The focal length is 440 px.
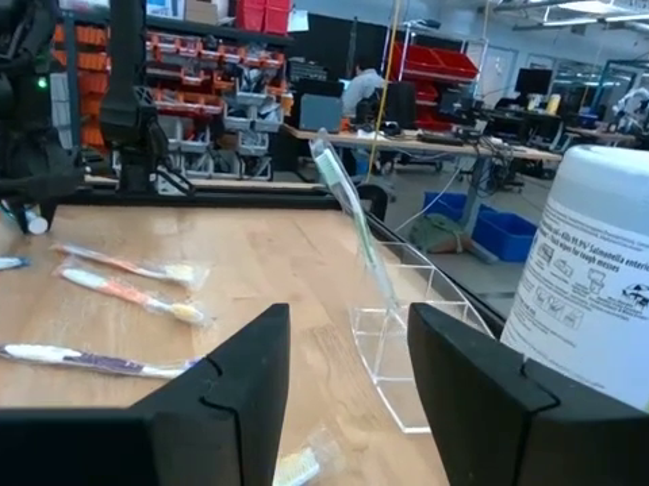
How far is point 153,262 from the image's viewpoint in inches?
20.19

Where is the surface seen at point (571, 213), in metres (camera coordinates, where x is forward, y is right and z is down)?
(0.236, 0.131, -0.015)

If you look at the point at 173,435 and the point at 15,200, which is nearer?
the point at 173,435

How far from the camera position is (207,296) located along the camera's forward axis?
457 millimetres

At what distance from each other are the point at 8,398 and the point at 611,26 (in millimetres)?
6144

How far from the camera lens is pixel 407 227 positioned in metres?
3.292

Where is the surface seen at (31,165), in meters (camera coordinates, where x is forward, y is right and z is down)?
(0.459, -0.319, -0.085)

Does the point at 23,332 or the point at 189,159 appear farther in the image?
the point at 189,159

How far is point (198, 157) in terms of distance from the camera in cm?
228.0

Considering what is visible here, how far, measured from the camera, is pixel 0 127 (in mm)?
442

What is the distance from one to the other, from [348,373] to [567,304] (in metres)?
0.185

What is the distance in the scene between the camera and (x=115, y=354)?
0.348m

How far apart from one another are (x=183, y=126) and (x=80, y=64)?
0.714 meters

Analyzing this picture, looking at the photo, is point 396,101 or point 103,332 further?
point 396,101

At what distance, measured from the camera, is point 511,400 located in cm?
6.2

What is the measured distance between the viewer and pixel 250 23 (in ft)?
7.357

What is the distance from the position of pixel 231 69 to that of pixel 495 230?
2.021m
